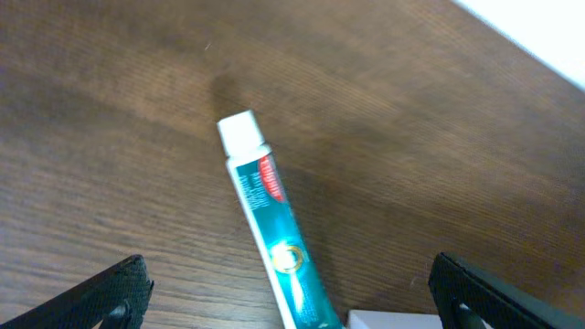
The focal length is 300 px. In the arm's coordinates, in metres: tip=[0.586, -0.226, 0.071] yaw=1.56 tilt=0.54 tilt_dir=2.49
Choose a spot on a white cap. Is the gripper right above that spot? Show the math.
White cap: at (240, 133)
Spot straight below the gripper: (253, 229)
Error right in the picture ≈ -0.007 m
Error up in the picture ≈ 0.047 m
Picture right, in the arm's axes = (cos(yaw), sin(yaw)) = (cos(1.56), sin(1.56)) = (0.011, 1.000)
Picture up, in the arm's axes = (-sin(yaw), cos(yaw)) = (-1.000, 0.011)
Move = error right * picture right + error up * picture up = -0.007 * (0.011, 1.000) + 0.047 * (-1.000, 0.011) = (-0.047, -0.006) m
New position = tip + move = (0.586, -0.226) + (-0.047, -0.006) = (0.539, -0.232) m
Distance to move = sqrt((-0.047)^2 + (-0.006)^2) = 0.047 m
Lined up (within 0.02 m)? 0.047 >= 0.02, so no
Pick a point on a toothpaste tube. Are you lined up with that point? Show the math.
Toothpaste tube: at (305, 307)
Spot straight below the gripper: (253, 229)
Error right in the picture ≈ 0.028 m
Error up in the picture ≈ -0.045 m
Picture right, in the arm's axes = (cos(yaw), sin(yaw)) = (cos(1.56), sin(1.56)) = (0.011, 1.000)
Picture up, in the arm's axes = (-sin(yaw), cos(yaw)) = (-1.000, 0.011)
Move = error right * picture right + error up * picture up = 0.028 * (0.011, 1.000) + (-0.045) * (-1.000, 0.011) = (0.045, 0.028) m
New position = tip + move = (0.586, -0.226) + (0.045, 0.028) = (0.631, -0.198) m
Distance to move = sqrt(0.045^2 + 0.028^2) = 0.053 m
Lined up (within 0.02 m)? 0.053 >= 0.02, so no
